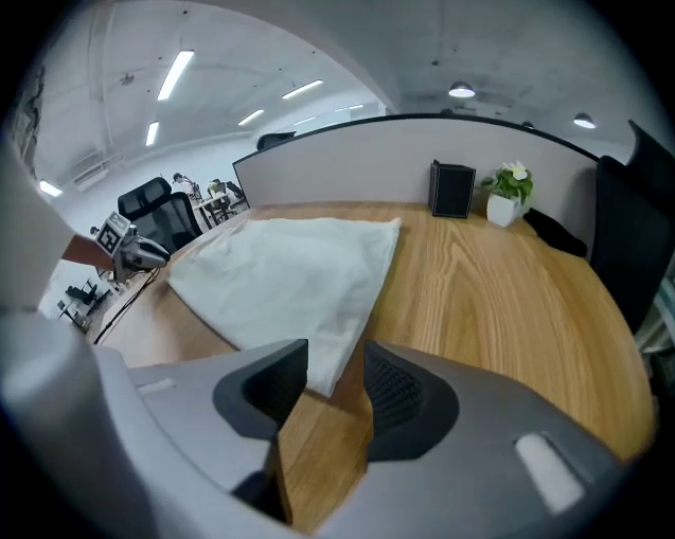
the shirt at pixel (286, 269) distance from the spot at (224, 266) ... 16.3 cm
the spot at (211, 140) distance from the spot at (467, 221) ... 686.1 cm
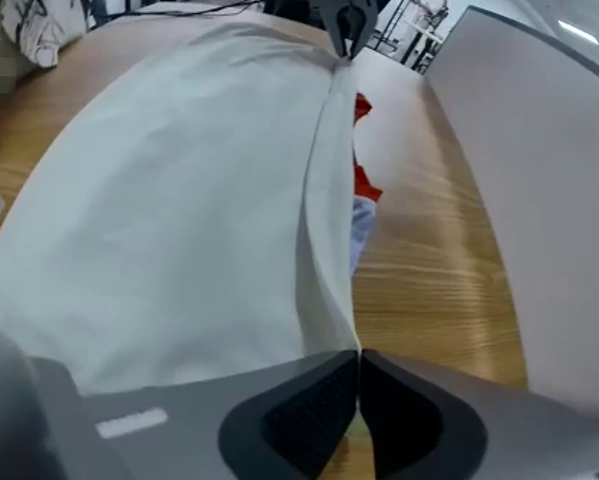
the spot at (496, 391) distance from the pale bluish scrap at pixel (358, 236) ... 13.7 cm
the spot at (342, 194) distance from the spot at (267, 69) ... 22.5 cm
